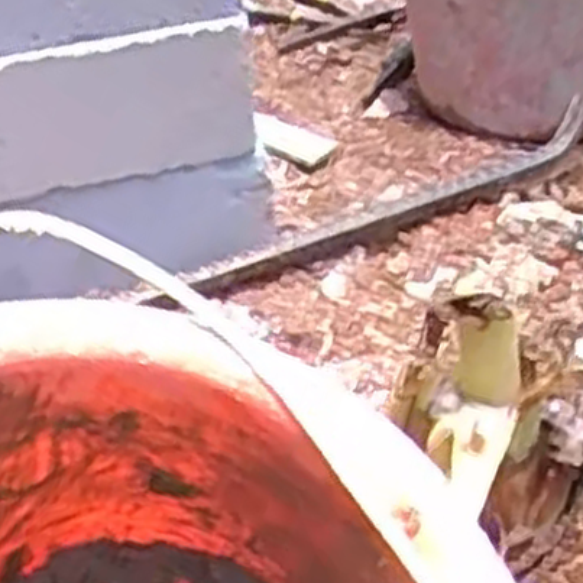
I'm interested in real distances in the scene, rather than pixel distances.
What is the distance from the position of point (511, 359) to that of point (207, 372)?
13.3 centimetres

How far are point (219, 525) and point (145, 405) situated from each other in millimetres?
106

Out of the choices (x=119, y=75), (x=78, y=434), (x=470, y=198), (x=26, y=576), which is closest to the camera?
(x=78, y=434)

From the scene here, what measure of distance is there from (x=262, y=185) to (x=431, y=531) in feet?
1.568

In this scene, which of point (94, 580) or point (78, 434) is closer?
point (78, 434)

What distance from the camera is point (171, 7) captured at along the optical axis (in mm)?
685

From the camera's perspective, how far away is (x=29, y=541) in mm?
494

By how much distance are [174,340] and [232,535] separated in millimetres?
147

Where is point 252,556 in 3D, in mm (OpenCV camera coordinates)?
(-16, 111, 478)

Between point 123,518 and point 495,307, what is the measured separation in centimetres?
19.9

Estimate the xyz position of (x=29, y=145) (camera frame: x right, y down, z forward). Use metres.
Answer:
(-0.161, -0.090, 0.718)

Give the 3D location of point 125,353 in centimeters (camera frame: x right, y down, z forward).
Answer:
(-5.1, 1.9, 35.7)

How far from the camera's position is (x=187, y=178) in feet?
2.530

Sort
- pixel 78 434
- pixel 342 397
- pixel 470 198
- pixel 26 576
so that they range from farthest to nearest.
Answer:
pixel 470 198
pixel 26 576
pixel 78 434
pixel 342 397

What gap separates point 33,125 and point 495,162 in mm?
383

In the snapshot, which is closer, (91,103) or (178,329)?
(178,329)

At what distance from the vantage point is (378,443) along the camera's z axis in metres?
0.353

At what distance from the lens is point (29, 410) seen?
1.267 feet

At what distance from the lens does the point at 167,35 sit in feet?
2.281

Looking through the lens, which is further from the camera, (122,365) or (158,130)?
(158,130)

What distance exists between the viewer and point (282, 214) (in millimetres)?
900

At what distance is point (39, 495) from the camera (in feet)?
1.480

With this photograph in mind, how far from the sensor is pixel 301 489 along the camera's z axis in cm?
38.2
